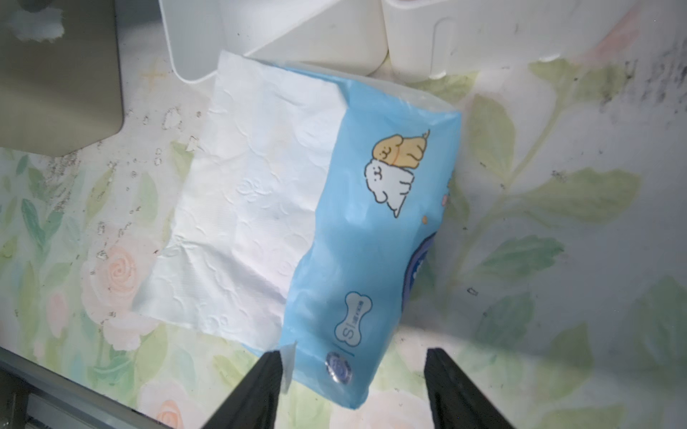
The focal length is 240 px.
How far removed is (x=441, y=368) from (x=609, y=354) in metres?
0.120

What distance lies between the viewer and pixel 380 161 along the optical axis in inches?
4.20

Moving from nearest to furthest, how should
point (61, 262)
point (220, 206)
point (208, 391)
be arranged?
point (220, 206)
point (208, 391)
point (61, 262)

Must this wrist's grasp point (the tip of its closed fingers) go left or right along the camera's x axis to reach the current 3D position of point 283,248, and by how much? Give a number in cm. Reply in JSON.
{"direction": "left", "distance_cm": 3.3}

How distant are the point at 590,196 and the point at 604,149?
25 mm

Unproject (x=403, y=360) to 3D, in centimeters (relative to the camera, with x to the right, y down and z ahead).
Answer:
(3.7, 8.3, 15.5)

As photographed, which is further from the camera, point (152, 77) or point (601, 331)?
point (152, 77)

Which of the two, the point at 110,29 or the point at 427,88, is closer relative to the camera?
the point at 427,88

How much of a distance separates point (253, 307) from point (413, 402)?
0.115 meters

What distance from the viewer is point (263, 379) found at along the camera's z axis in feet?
0.257

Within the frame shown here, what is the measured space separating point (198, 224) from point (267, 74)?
3.22 inches

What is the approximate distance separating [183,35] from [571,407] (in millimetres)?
306

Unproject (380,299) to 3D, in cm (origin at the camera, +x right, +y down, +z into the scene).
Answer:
(1.5, 3.1, 10.4)

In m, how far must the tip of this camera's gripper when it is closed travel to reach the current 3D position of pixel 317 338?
0.019

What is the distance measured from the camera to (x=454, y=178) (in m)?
0.153

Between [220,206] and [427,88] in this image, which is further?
[427,88]

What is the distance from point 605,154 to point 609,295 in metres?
0.072

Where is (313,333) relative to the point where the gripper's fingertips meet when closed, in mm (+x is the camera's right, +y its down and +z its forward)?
(-15, -4, 14)

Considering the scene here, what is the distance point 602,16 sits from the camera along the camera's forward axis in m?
0.115

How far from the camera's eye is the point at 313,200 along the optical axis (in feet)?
0.392

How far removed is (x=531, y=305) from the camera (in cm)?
13.9

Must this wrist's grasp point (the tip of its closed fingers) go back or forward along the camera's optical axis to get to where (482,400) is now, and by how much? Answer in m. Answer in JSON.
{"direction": "back", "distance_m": 0.028}

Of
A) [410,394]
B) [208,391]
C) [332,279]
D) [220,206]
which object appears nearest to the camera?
[332,279]

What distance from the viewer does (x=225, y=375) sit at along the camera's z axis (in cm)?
19.2

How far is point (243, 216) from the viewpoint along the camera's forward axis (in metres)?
0.127

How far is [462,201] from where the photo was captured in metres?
0.151

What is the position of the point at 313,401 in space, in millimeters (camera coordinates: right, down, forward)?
(-23, 118, 170)
